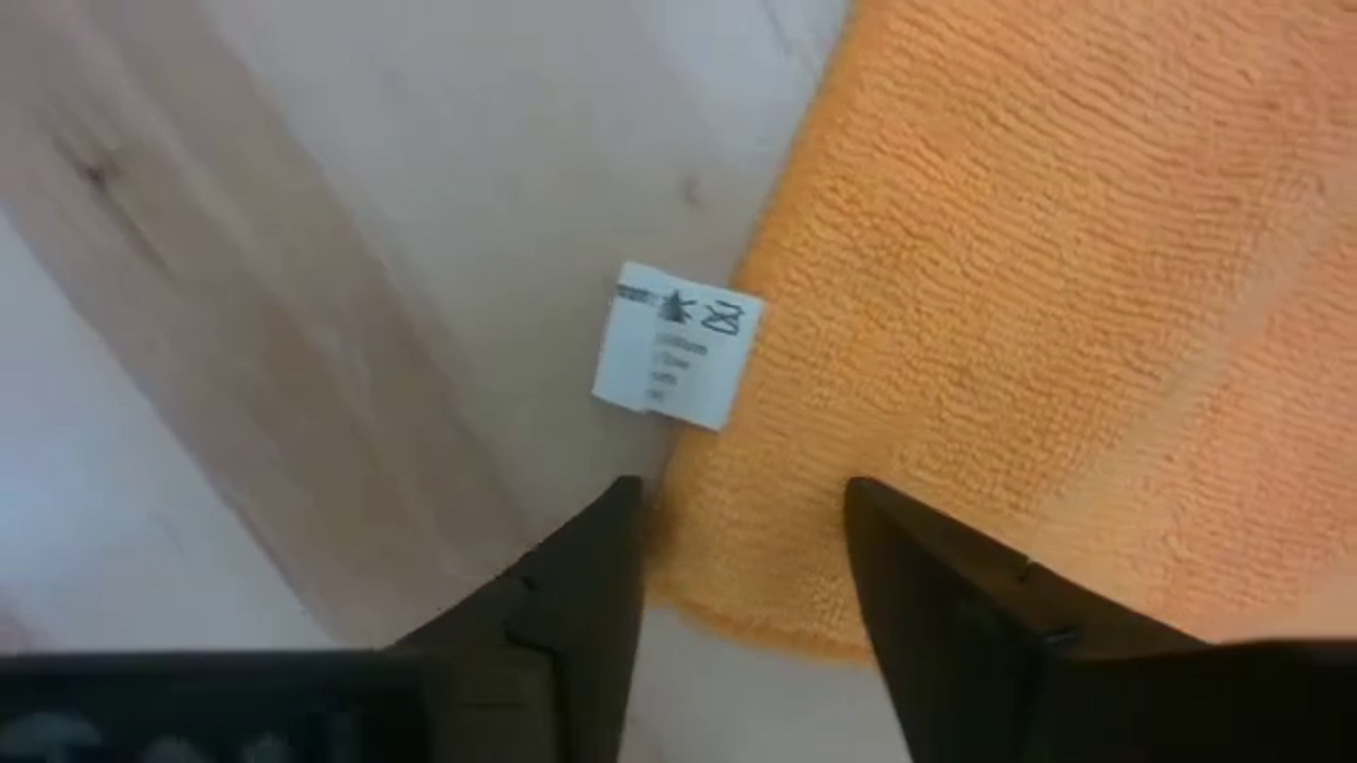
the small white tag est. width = 0.8 inches
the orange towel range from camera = 4.0 inches
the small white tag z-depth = 3.8 inches
